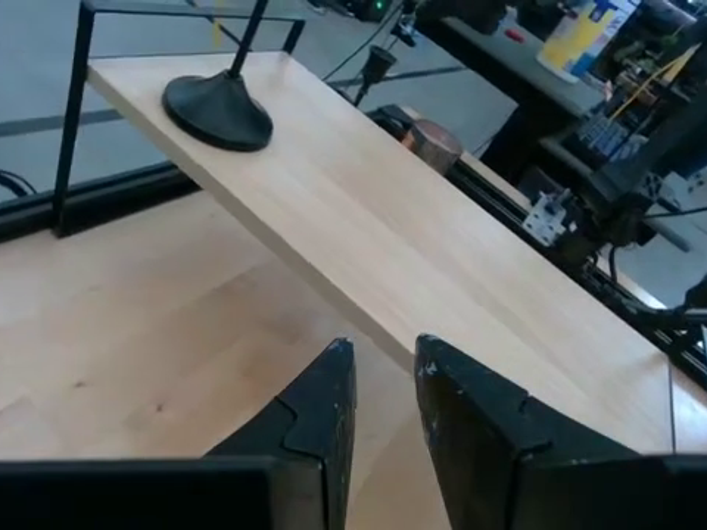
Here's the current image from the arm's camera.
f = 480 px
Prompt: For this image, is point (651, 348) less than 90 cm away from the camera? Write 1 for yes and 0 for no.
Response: 1

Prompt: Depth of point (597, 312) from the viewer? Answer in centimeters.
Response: 36.1 cm

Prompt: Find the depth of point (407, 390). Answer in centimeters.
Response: 42.3 cm

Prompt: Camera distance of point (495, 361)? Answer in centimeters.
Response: 26.1 cm

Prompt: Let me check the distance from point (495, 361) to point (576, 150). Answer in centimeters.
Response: 90.5 cm

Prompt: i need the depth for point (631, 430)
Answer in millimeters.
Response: 277 mm

